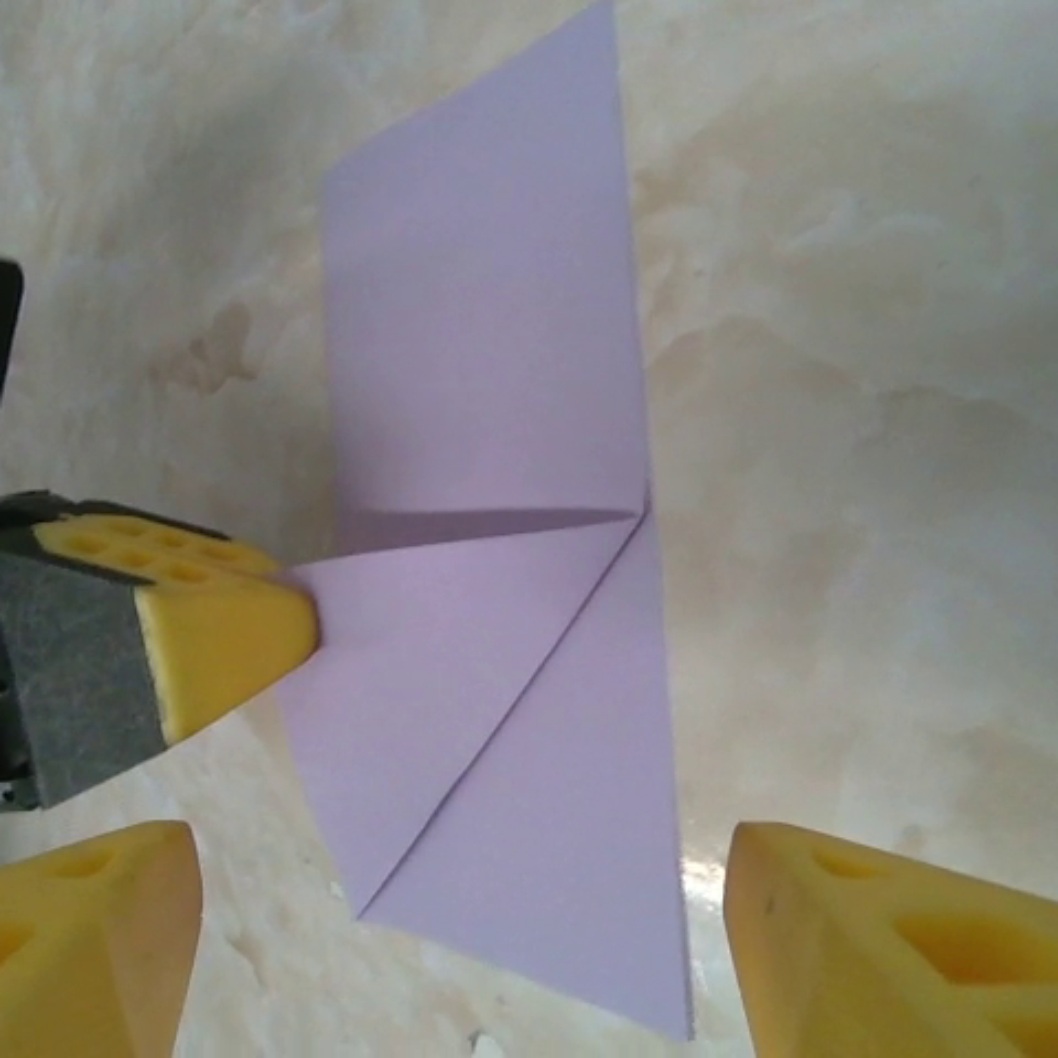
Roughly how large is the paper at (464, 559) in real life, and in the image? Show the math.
Physical size ≈ 19.5 cm
Opposite edges: (432, 108), (494, 961)
Apparent size = √((494 − 432)² + (961 − 108)²) = 855 px
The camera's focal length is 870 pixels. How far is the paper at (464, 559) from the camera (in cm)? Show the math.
Depth = focal length × physical size ÷ apparent size = 870 × 19.5 ÷ 855 = 19.8 cm
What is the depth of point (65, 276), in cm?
38.8
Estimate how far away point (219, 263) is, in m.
0.280
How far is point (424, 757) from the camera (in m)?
0.205
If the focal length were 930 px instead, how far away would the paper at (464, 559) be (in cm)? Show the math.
Depth = focal length × physical size ÷ apparent size = 930 × 19.5 ÷ 855 = 21.2 cm
